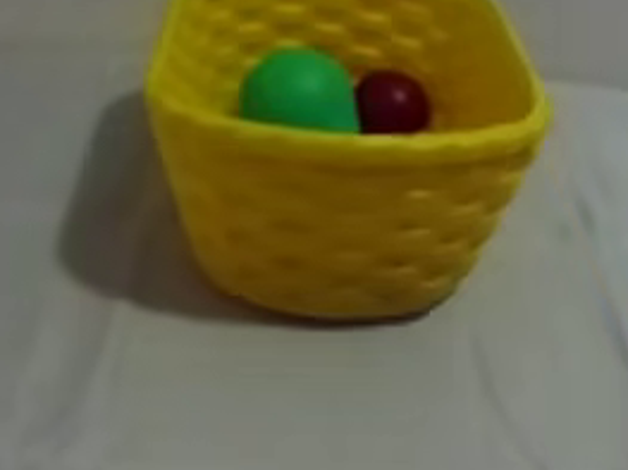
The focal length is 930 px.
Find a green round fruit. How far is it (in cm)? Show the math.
Position in the image: (297, 94)
Opposite edges: (244, 82), (351, 93)
Apparent size = √((351 − 244)² + (93 − 82)²) = 108 px
Physical size ≈ 6.1 cm
Depth = focal length × physical size ÷ apparent size = 930 × 6.1 ÷ 108 = 52.5 cm
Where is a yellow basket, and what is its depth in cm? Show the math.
Position in the image: (340, 220)
Opposite edges: (150, 90), (518, 182)
Apparent size = √((518 − 150)² + (182 − 90)²) = 379 px
Physical size ≈ 17.0 cm
Depth = focal length × physical size ÷ apparent size = 930 × 17.0 ÷ 379 = 41.7 cm
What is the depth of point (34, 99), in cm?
63.6
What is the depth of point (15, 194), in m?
0.538
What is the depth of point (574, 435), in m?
0.398
